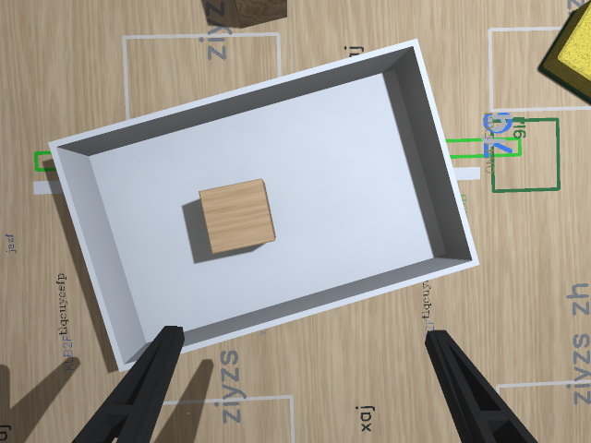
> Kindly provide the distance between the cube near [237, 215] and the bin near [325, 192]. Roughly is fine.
Around 10 centimeters, point to point.
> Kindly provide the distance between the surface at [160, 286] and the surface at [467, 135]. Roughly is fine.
Around 33 centimeters, point to point.
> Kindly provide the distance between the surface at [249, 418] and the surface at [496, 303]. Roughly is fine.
Around 27 centimeters, point to point.
